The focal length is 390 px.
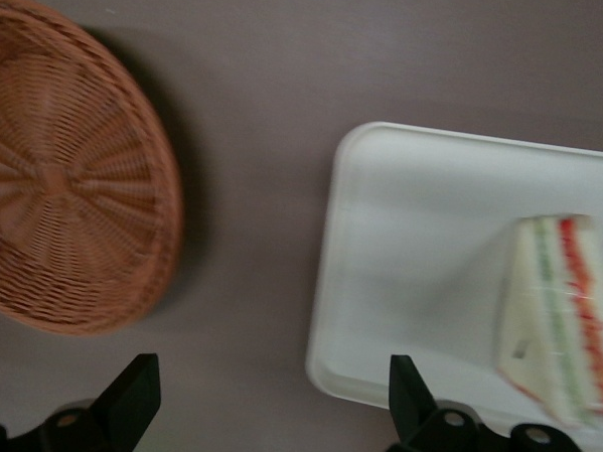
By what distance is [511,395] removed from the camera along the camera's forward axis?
1.170 ft

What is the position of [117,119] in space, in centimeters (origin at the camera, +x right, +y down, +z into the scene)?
(-16.1, -9.3, 34.4)

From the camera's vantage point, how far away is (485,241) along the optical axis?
0.321 meters

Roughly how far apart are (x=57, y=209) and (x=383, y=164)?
32.0 cm

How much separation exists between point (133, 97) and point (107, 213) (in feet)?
0.459

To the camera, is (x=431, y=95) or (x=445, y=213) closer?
(x=431, y=95)

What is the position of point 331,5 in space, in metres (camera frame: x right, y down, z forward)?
(0.023, -0.165, 0.294)

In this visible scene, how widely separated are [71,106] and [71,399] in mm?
365

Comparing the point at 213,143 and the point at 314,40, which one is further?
the point at 213,143

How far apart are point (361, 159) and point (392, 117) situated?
4.0cm

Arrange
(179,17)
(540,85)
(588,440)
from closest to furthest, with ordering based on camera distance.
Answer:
(540,85)
(179,17)
(588,440)

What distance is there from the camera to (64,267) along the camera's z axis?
1.351ft

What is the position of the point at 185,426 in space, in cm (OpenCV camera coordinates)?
(-13.8, 24.0, 46.2)

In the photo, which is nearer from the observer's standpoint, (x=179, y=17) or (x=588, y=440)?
(x=179, y=17)

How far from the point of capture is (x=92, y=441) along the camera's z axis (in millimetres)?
92

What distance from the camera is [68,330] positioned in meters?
0.384

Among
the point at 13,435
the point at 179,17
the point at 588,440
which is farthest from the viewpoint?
the point at 13,435

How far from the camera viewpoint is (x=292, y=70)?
0.314m

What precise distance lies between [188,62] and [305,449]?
1.359 ft

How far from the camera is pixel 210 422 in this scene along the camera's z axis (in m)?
0.451

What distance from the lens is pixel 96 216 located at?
0.383 metres

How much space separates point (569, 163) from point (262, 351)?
322mm

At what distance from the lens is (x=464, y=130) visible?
0.984 ft
